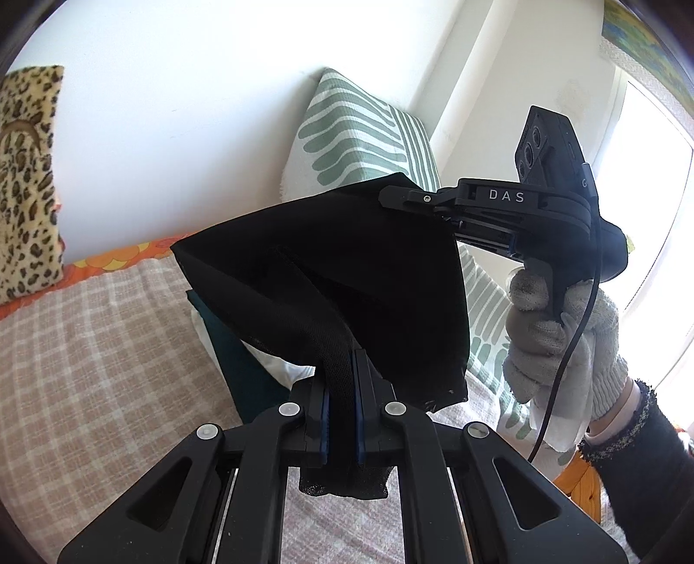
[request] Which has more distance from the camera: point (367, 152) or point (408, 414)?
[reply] point (367, 152)
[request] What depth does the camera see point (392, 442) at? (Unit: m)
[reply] 0.07 m
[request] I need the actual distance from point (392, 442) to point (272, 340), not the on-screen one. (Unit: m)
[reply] 0.07 m
